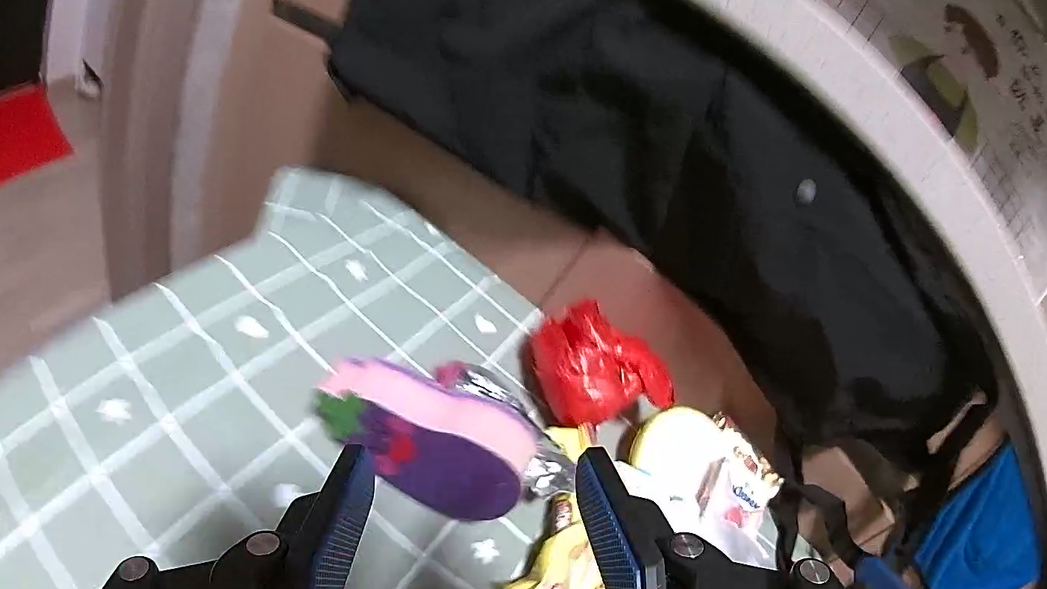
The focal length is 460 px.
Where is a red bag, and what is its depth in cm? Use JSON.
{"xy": [592, 370], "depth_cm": 28.3}
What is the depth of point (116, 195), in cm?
48.3
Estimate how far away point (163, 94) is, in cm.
40.2
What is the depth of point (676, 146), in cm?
27.2
